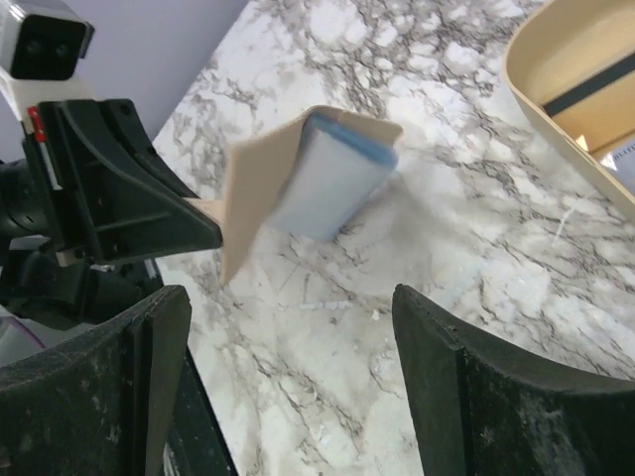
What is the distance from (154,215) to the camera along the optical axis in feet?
0.824

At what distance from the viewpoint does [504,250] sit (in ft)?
0.904

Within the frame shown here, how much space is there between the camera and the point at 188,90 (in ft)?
2.260

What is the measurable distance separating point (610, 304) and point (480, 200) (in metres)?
0.100

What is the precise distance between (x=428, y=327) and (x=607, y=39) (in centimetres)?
26.9

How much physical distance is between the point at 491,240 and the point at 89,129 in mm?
256

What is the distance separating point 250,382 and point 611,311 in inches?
10.67

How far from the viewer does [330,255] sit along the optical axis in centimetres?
36.2

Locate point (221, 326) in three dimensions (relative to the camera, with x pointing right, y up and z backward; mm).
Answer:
(-94, -87, -417)

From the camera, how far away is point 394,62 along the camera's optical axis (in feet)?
1.274

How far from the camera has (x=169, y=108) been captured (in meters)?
0.691

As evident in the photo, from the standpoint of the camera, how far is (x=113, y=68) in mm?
619

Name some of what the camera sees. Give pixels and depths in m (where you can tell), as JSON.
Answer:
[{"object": "pale blue credit card", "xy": [327, 177], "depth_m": 0.274}, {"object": "card holder", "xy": [250, 203]}]

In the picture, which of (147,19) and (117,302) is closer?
(117,302)

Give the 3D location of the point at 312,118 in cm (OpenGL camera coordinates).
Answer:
(-0.3, 6.7, -24.2)

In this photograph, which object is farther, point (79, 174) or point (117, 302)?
point (117, 302)

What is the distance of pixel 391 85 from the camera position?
0.381 meters

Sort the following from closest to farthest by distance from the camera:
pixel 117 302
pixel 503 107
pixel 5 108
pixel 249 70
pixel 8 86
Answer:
pixel 8 86 < pixel 503 107 < pixel 117 302 < pixel 249 70 < pixel 5 108
